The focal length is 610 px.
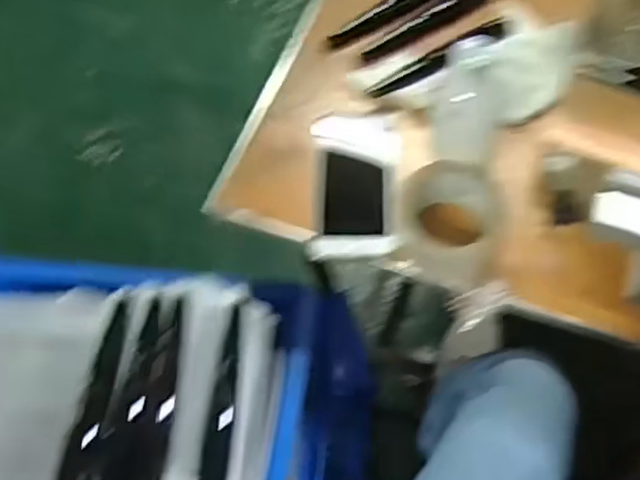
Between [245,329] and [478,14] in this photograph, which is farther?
[478,14]

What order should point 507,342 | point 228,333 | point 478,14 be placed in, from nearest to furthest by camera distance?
point 228,333 < point 478,14 < point 507,342

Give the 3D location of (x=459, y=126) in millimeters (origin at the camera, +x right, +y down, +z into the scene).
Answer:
(121, -96, 525)

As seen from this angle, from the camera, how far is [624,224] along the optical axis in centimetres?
32.0

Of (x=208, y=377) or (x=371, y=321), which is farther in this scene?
(x=371, y=321)

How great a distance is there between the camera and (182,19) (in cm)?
177.2

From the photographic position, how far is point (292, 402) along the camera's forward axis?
0.63 meters

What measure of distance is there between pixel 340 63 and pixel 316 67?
1.01 inches

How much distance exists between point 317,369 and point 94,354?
25.6cm

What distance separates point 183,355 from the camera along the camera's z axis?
1.837ft

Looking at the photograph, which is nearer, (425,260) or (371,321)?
(425,260)

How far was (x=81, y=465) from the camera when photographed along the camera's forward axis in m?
0.53

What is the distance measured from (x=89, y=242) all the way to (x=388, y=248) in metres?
0.99

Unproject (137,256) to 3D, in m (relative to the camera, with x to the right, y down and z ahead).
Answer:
(-0.385, 0.046, 1.431)

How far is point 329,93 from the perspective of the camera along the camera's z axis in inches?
26.09

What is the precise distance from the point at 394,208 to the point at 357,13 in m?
0.24

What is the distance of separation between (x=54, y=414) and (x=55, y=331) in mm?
78

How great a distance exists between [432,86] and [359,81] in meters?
0.08

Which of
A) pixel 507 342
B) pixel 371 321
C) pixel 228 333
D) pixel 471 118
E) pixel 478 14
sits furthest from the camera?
pixel 371 321

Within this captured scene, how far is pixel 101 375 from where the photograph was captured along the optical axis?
0.56m

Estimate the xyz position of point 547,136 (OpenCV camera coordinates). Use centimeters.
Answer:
(13.2, -6.0, 34.5)

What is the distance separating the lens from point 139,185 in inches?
58.81

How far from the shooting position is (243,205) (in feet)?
1.97
